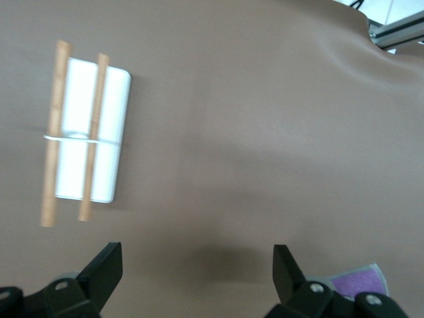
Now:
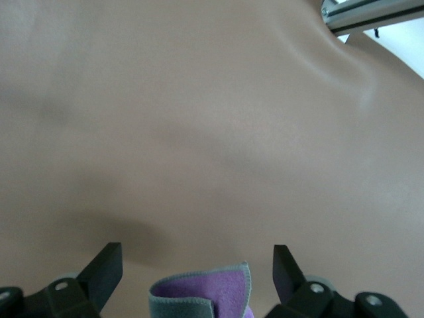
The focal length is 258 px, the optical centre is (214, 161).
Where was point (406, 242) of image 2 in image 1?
out of view
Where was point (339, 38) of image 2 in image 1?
[388, 51]
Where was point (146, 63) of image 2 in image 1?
[245, 112]
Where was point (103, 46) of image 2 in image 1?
[214, 107]
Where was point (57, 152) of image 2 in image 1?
[192, 194]
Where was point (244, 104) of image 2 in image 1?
[321, 124]
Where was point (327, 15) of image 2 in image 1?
[375, 37]
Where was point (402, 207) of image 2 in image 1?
out of view
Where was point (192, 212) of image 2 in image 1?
[296, 221]
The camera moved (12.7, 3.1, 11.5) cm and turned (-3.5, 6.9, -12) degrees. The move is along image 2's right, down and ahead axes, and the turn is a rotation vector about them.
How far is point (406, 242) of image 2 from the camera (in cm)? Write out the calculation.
Same point in image 1: out of view, so can't triangulate
Depth ≈ 67.9 cm
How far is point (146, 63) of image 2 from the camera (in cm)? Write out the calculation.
Same point in image 1: (245, 112)
Lens distortion: small
Without the rotation = (245, 112) rotated by (3.5, -6.9, 12) degrees = (225, 100)
Disparity in x = 225 - 146 = 79 px
Pixels from centre = 225 - 214 = 11 px
Depth = (focal length * move right - pixels from centre * move ahead) / disparity = (258 * 12.7 - 11 * 11.5) / 79 = (3276.6 - 126.5) / 79 = 3150.1 / 79 = 39.9 cm
